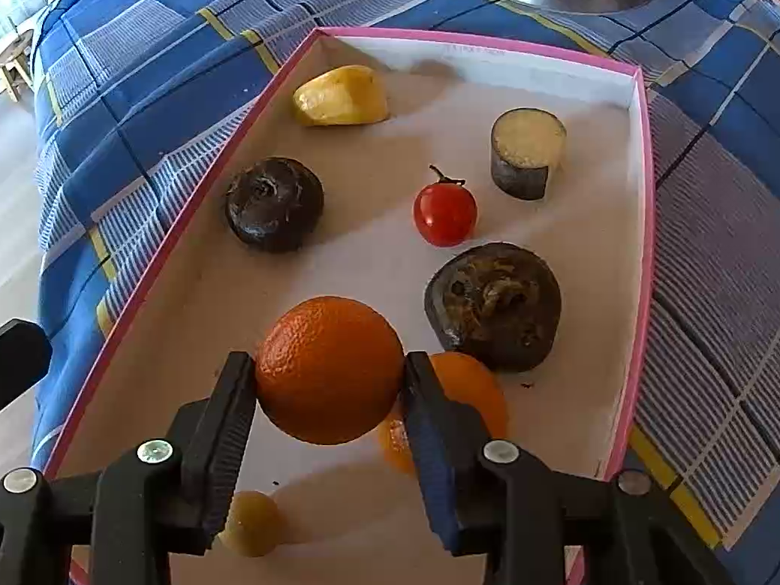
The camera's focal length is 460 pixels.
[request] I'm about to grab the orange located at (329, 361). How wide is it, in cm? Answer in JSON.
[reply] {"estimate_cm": 3.6}
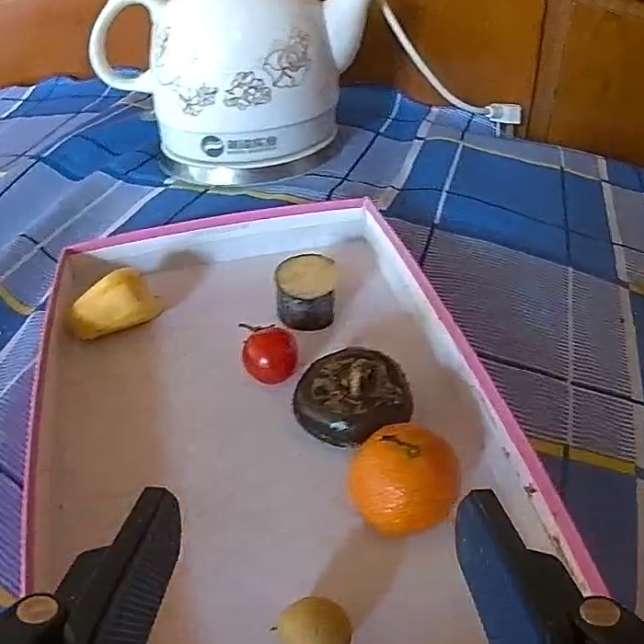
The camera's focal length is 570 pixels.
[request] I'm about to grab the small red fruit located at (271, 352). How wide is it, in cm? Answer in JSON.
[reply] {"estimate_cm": 2.5}
